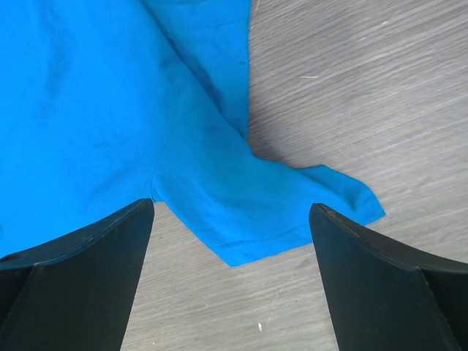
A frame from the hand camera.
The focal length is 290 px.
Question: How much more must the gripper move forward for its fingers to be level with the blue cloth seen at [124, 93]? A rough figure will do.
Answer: 4 in

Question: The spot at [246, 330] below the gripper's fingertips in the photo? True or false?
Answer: true

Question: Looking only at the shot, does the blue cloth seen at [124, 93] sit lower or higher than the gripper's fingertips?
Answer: higher

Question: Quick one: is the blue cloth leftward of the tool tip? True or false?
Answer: true

